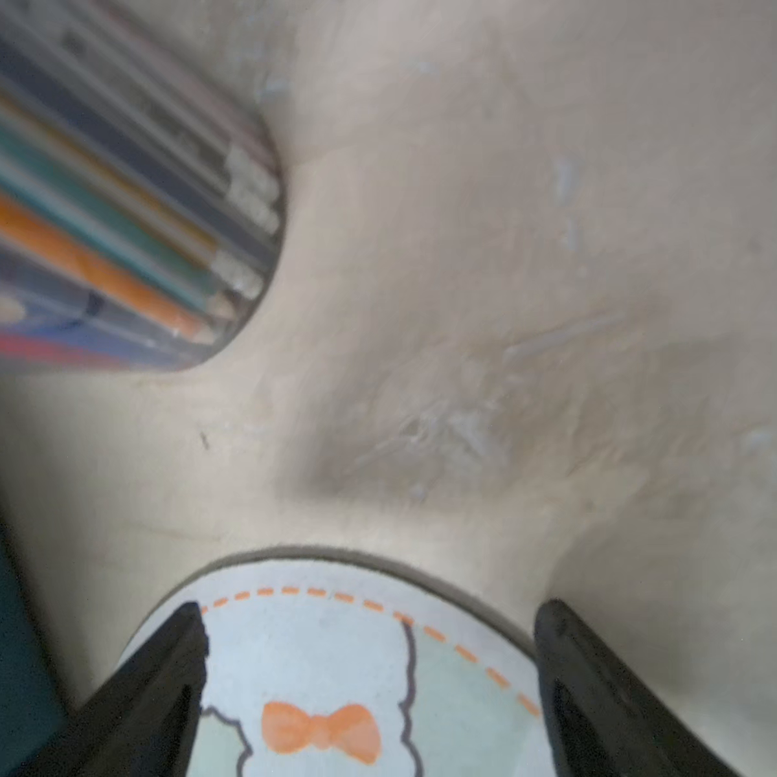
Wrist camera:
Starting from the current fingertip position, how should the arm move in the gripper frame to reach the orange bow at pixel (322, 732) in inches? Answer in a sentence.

To land the fingertips on the orange bow at pixel (322, 732), translate the gripper 0.5 in to the left, 1.4 in down and 0.0 in forward.

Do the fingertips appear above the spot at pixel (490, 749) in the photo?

Yes.

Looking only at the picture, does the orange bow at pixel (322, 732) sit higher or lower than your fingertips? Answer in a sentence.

In the picture, the orange bow at pixel (322, 732) appears lower than the fingertips.

